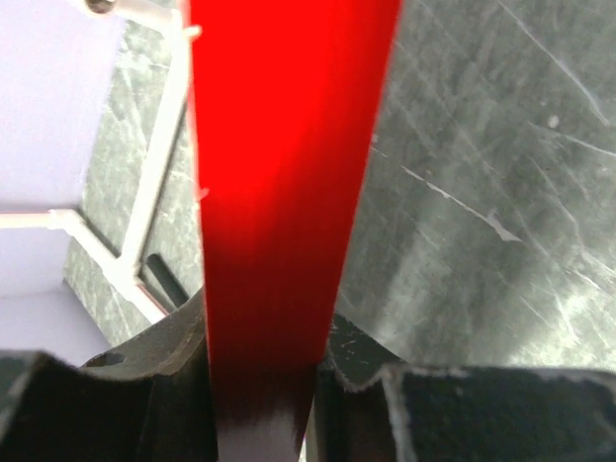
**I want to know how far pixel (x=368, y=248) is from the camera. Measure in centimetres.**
40.9 centimetres or so.

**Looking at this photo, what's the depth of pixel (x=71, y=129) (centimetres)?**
Roughly 64.9 centimetres.

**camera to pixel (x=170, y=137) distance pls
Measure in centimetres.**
Approximately 54.9 centimetres.

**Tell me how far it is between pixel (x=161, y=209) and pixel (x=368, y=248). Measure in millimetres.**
About 324 millimetres.

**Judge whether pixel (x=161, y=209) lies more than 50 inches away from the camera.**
no

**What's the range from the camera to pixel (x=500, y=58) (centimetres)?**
It's about 33.2 centimetres away.

